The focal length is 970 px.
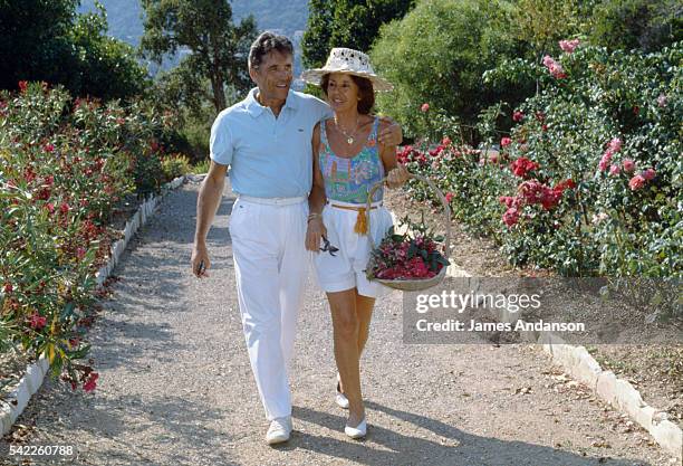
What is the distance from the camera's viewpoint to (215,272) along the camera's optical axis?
8.47 metres

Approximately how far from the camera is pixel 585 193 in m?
6.61

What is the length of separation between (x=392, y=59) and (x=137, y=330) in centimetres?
754

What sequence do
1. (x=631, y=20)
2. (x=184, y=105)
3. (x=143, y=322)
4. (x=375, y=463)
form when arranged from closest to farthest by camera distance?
(x=375, y=463)
(x=143, y=322)
(x=631, y=20)
(x=184, y=105)

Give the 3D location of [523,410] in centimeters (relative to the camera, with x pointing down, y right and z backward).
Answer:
(89, 91, -484)

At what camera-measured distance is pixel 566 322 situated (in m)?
5.82

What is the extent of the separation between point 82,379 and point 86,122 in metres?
7.25

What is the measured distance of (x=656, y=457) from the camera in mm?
4172

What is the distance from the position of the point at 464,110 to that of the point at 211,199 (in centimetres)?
910

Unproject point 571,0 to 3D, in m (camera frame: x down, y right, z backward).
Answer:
(-3.07, 3.05, -12.78)

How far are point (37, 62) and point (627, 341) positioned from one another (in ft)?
43.8

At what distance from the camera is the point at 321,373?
18.1ft

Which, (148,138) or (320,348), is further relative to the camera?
(148,138)

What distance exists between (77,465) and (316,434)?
109cm

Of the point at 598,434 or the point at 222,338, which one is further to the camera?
the point at 222,338

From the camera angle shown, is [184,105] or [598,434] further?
[184,105]

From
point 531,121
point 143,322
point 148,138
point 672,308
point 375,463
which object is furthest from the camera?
point 148,138

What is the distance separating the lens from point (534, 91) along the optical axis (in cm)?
1399

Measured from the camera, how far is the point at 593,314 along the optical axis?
19.2 feet

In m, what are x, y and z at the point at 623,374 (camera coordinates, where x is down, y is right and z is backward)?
(0.73, 1.45, -4.97)

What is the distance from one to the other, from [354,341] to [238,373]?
132 cm

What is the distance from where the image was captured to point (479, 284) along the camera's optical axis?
690cm

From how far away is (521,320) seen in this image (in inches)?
238
